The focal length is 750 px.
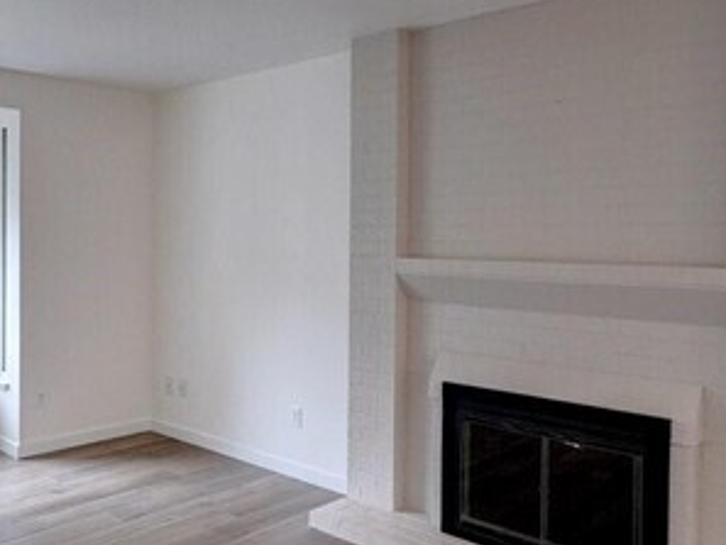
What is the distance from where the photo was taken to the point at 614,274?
10.1 feet

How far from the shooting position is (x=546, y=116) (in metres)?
3.42

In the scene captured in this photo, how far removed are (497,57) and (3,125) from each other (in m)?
3.13

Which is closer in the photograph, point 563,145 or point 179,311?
point 563,145

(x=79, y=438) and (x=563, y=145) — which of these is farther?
(x=79, y=438)

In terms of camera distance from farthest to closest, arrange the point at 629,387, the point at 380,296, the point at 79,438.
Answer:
the point at 79,438 → the point at 380,296 → the point at 629,387

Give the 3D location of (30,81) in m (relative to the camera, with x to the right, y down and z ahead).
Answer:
(-2.11, -1.21, 4.44)

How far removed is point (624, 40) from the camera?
10.5ft

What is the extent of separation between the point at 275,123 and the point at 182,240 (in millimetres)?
1148

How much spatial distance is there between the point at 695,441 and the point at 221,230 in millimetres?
2935

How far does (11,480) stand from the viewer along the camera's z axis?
409 centimetres

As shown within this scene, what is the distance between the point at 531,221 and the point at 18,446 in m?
3.34

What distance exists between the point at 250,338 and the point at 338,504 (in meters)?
1.27

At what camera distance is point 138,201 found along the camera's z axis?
16.9 ft

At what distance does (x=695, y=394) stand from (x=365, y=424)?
150 cm

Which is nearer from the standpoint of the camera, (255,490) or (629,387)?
(629,387)

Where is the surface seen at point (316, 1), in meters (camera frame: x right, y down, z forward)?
(-0.22, -1.19, 3.28)

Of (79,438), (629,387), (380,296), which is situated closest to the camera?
(629,387)

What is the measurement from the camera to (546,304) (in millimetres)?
3375

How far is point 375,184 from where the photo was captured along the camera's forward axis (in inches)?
151

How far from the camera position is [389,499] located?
3.82 metres

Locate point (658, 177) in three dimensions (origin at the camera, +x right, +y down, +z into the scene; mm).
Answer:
(1102, -371, 3129)

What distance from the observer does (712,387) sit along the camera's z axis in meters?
3.03
